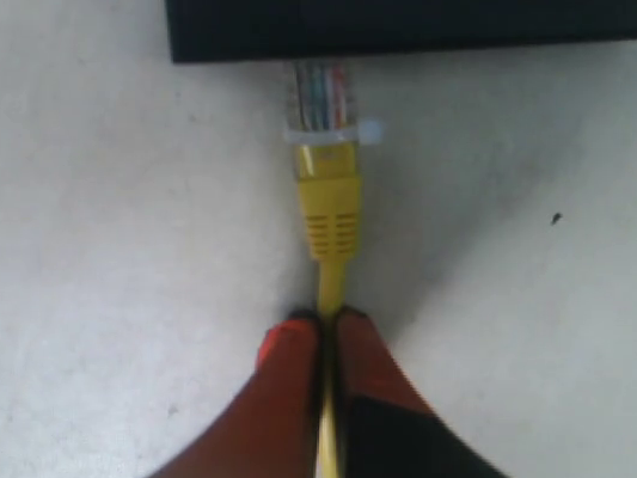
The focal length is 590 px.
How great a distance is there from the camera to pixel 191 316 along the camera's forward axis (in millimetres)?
119

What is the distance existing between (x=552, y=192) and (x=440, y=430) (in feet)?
0.198

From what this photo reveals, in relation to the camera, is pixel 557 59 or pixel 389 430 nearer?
pixel 389 430

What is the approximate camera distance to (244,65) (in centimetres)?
10.4

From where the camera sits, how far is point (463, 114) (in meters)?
0.110

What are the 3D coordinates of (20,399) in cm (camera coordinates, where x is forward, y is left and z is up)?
(12.2, 6.0, -3.2)

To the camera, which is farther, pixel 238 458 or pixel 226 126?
pixel 226 126

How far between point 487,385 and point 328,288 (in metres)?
0.044

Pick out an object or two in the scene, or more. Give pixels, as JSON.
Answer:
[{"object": "cord", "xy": [329, 218]}, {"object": "clear plug", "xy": [320, 97]}]

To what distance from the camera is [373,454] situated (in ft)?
0.235

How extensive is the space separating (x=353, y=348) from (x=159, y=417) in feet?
0.166

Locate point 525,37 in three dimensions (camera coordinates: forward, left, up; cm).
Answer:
(8.3, -3.0, 2.9)

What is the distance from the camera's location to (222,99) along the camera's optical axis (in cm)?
10.6

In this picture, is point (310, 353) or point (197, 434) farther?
point (197, 434)

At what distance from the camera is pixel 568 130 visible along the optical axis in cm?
11.3

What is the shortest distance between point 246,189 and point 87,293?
37 mm

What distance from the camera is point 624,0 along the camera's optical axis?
0.261ft

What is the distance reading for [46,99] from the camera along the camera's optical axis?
103 mm
